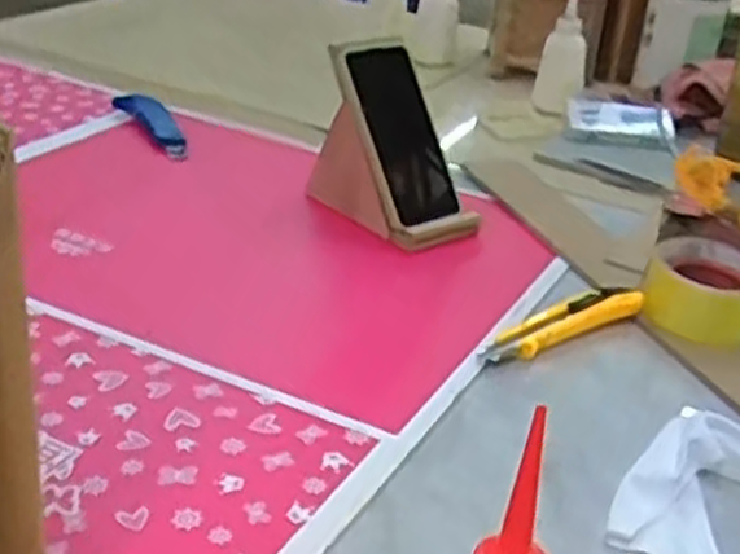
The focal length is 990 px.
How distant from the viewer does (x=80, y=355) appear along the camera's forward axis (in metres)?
0.68

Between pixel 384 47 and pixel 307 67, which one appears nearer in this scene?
pixel 384 47

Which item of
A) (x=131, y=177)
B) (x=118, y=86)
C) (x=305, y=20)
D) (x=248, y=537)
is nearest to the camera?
(x=248, y=537)

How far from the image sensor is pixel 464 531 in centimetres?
55.7

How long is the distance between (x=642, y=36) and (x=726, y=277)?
24.53 inches

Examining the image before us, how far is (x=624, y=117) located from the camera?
1.16m

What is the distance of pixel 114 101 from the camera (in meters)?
1.14

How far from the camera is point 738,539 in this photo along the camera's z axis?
56.3 centimetres

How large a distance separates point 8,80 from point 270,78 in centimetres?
32.0

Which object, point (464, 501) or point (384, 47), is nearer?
point (464, 501)

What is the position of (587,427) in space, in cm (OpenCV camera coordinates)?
(14.5, 10.1, 65.8)

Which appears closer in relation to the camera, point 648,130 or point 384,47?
point 384,47

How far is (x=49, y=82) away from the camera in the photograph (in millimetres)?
1186

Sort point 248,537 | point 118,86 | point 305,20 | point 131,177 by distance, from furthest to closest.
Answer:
point 305,20 > point 118,86 > point 131,177 > point 248,537

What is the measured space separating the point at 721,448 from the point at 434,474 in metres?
0.18

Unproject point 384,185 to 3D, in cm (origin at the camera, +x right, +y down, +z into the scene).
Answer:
(1.3, -8.1, 87.3)

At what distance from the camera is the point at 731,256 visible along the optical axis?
2.588 feet

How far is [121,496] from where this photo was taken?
55.9 cm

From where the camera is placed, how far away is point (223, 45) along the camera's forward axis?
4.446 ft

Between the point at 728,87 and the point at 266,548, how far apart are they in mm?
930

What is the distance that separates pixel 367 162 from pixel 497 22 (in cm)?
64.8

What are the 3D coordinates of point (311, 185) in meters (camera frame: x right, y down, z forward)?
(-0.057, -0.089, 0.962)

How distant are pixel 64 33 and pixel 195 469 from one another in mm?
919
